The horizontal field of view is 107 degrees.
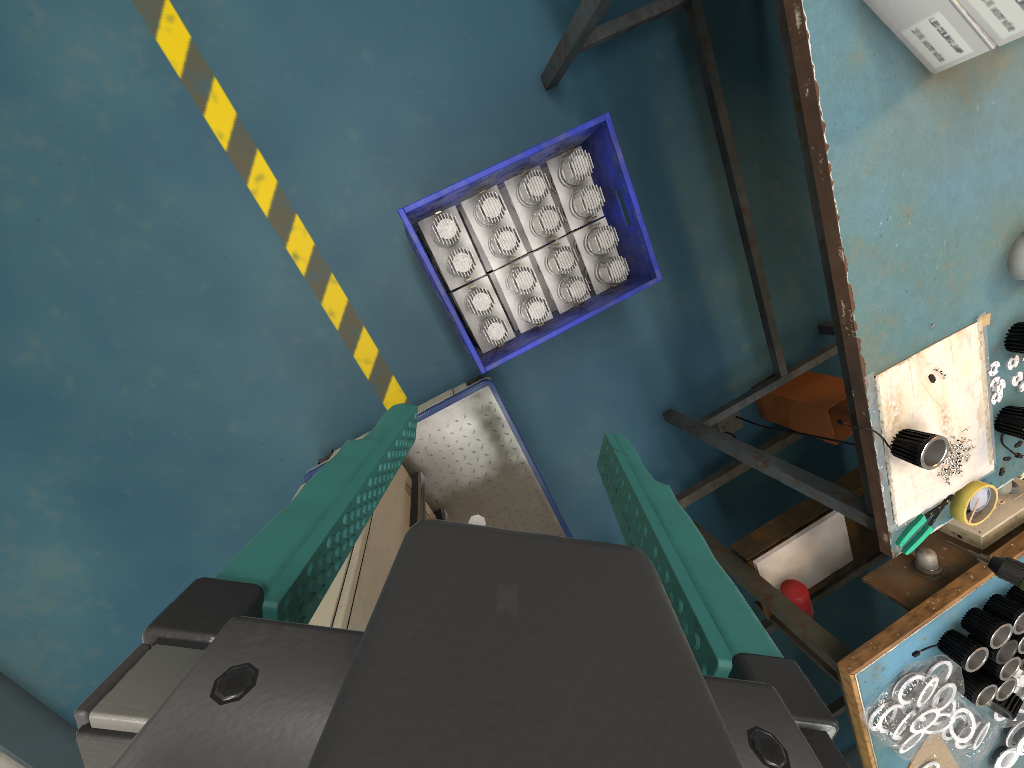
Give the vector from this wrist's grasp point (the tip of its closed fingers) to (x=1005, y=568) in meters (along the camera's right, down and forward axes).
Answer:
(0.651, 0.220, 0.333)

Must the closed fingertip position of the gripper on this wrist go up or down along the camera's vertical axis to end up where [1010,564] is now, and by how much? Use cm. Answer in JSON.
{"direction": "down", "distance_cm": 21.4}

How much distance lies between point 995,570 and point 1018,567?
0.022 meters

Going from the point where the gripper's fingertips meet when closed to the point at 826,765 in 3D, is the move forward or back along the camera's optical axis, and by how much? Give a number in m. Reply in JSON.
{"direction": "back", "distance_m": 0.110}

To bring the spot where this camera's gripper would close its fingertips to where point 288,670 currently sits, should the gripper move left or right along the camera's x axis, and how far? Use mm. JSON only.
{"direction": "left", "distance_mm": 27}

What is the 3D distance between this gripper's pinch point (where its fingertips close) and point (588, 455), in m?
1.304

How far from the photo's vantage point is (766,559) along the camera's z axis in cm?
104.6

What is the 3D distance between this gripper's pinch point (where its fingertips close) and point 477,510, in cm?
108.8

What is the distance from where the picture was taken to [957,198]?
1.894ft

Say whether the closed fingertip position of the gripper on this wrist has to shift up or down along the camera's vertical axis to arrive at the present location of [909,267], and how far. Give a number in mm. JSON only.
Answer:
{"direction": "up", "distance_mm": 203}

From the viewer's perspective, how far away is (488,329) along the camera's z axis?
0.942 meters

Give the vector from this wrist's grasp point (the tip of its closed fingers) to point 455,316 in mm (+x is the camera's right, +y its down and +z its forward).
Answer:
(-128, -178, 703)

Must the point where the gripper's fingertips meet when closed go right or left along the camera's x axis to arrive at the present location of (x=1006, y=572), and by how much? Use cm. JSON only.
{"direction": "right", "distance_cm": 65.1}

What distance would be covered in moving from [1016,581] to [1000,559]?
2.6cm

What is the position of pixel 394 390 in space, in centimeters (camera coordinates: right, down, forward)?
(-37.2, 2.1, 120.2)

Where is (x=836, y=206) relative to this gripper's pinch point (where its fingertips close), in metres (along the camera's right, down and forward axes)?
(0.456, -0.272, 0.365)

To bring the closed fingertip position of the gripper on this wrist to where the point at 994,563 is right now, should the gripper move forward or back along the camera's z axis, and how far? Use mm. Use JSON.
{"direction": "forward", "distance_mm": 344}

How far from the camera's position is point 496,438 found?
1144 mm

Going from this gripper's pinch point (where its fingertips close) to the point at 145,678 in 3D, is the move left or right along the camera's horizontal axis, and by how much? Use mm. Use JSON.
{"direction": "left", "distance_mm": 50}
